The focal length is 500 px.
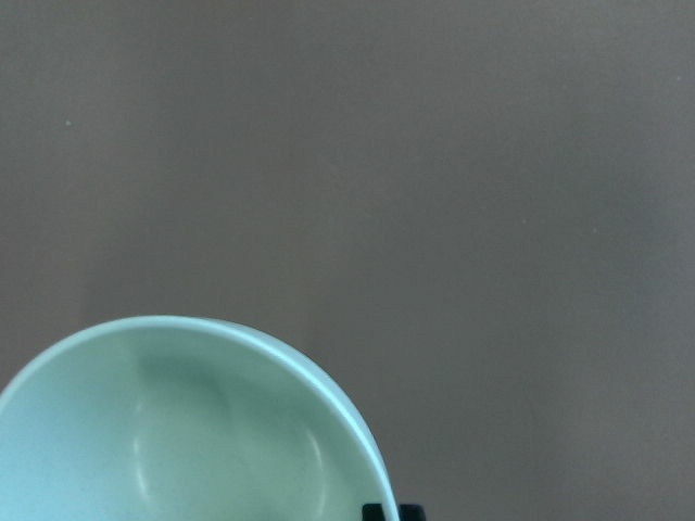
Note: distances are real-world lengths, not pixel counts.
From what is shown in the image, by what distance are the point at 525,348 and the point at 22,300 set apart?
265 millimetres

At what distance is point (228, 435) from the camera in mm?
195

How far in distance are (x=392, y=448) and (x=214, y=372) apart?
8.9 cm

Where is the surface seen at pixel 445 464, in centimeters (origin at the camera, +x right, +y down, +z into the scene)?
(4.3, 9.1, 22.2)

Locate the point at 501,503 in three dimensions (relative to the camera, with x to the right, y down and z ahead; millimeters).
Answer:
(65, 105, 215)

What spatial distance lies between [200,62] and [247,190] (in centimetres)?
7.2

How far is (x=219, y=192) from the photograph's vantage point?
0.828 feet

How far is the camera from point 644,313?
8.08 inches

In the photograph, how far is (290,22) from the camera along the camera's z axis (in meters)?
0.247

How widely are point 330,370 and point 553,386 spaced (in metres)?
0.098

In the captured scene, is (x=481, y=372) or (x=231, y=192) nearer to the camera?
(x=481, y=372)

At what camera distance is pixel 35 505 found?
6.96 inches

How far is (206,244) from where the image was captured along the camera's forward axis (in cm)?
25.3

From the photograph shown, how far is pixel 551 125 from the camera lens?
216mm

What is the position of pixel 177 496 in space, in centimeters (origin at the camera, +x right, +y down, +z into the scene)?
(-6.6, 9.1, 19.3)

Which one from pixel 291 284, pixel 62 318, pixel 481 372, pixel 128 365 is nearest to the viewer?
pixel 128 365

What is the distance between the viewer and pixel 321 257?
0.239 m

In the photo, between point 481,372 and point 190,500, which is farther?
point 481,372

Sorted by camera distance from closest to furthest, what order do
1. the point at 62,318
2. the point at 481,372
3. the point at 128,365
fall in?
the point at 128,365 → the point at 481,372 → the point at 62,318

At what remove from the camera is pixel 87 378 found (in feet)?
0.610

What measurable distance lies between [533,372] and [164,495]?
0.157 metres

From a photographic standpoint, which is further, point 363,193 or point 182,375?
point 363,193

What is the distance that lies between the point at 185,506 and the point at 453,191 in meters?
0.170
